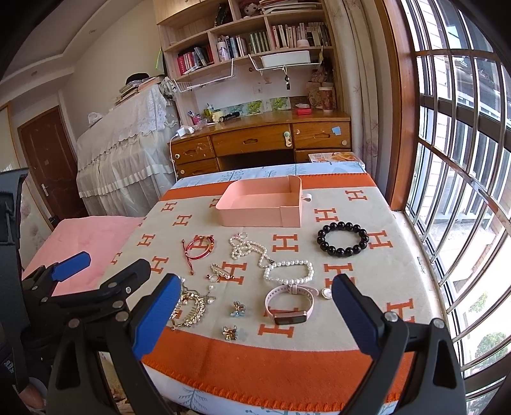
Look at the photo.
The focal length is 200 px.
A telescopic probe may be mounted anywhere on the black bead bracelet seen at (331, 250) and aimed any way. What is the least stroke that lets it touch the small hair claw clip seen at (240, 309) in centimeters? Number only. 15.6
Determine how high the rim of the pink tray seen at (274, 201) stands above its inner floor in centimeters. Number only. 4.4
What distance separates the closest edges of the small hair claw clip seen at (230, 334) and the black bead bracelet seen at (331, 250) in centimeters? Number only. 18.4
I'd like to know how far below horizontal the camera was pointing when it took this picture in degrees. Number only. 33
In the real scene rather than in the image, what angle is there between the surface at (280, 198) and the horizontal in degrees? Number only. 2
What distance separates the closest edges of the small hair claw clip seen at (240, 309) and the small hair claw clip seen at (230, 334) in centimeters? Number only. 2.4
